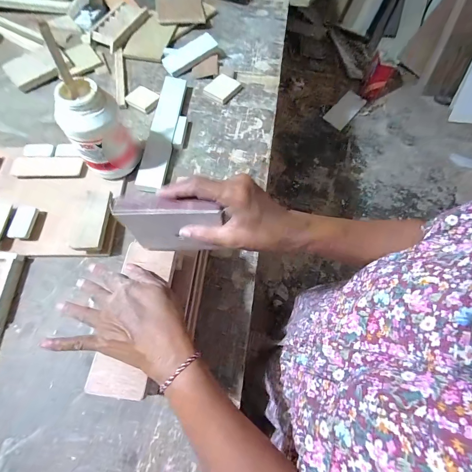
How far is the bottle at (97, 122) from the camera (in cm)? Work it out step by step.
Endpoints: (63, 81), (129, 174)
True size ≈ 19.8 cm
Size in pixels = √((129 − 63)² + (174 − 81)²) = 114 px
Focal length ≈ 270 px
Depth = focal length × true size ÷ size in pixels = 270 × 19.8 ÷ 114 = 46.9 cm
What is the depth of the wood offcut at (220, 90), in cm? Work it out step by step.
Endpoints: (212, 99), (234, 79)
True size ≈ 7.3 cm
Size in pixels = √((234 − 212)² + (99 − 79)²) = 30 px
Depth = focal length × true size ÷ size in pixels = 270 × 7.3 ÷ 30 = 65.7 cm
